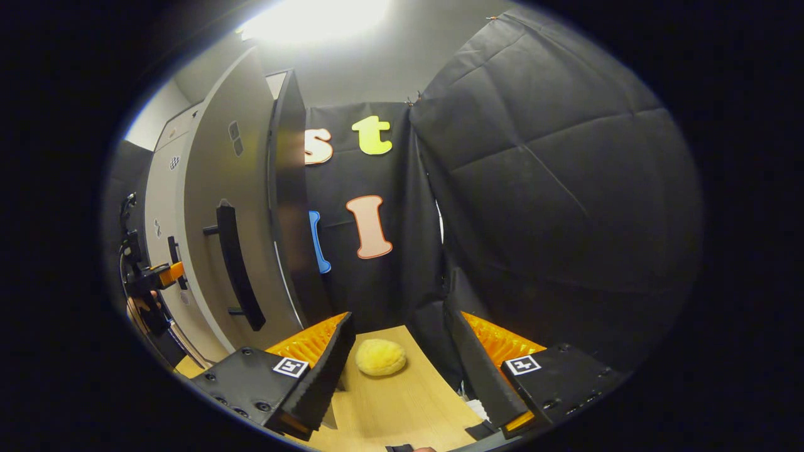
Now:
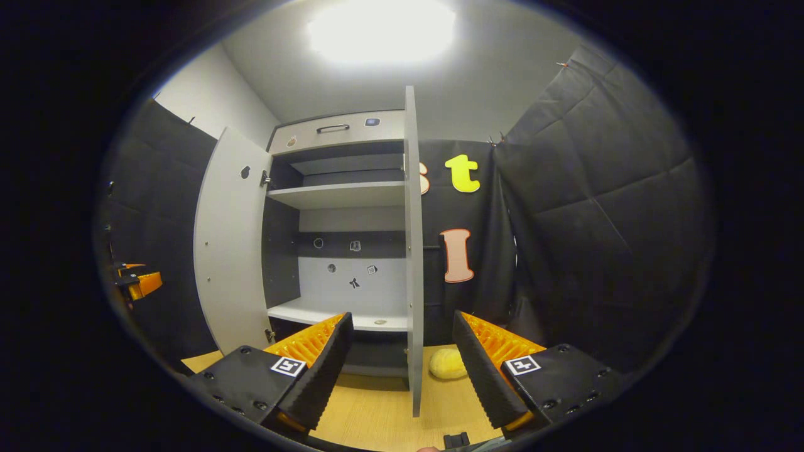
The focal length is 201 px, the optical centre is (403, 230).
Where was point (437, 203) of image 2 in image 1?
[342, 169]
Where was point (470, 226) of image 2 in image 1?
[382, 191]
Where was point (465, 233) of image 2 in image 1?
[376, 200]
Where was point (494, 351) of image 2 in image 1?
on the gripper
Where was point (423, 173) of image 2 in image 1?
[325, 139]
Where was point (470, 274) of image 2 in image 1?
[387, 246]
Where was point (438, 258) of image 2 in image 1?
[349, 232]
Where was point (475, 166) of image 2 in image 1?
[386, 126]
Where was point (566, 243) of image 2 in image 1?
[494, 202]
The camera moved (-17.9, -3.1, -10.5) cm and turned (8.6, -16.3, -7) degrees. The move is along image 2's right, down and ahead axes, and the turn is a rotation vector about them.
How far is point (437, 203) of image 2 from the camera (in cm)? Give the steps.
Match in image 1: (342, 169)
Lens distortion: too large to triangulate
Depth ~ 108.7 cm
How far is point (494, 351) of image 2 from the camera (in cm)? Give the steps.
Match in image 1: it moves with the camera, so can't triangulate
Depth ~ 8.6 cm
